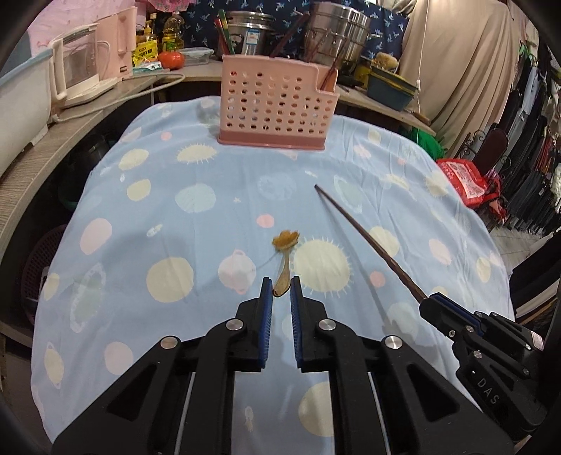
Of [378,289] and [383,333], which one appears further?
[378,289]

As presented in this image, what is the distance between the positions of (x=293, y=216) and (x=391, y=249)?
0.423 ft

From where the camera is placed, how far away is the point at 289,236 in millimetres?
225

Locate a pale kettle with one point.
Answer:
(81,74)

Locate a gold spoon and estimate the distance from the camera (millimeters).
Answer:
(285, 252), 214 millimeters

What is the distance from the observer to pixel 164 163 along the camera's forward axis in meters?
0.266

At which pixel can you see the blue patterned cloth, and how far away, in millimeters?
(175, 217), 215 millimeters

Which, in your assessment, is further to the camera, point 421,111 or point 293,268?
point 421,111

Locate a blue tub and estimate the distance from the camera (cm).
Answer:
[389,91], 64.0 cm

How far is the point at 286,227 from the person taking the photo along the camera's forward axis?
23.5cm

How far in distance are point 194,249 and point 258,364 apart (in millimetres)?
155

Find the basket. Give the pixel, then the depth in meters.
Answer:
[277,105], 0.284 meters

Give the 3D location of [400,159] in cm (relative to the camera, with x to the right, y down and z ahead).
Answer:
(24.5, -13.8, 37.8)

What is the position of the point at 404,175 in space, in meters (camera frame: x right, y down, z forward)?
(0.242, -0.101, 0.366)

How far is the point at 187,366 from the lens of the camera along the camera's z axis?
6.1 cm

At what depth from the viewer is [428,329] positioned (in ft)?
0.581

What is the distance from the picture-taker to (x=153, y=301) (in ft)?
0.508

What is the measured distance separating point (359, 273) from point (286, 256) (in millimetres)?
79

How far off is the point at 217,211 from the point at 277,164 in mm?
122

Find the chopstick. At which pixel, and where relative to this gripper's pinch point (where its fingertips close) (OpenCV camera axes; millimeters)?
(365, 235), offset (100, -25, 113)

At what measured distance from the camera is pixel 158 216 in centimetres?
21.0

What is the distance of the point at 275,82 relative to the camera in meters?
0.256

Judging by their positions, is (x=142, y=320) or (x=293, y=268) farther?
(x=293, y=268)
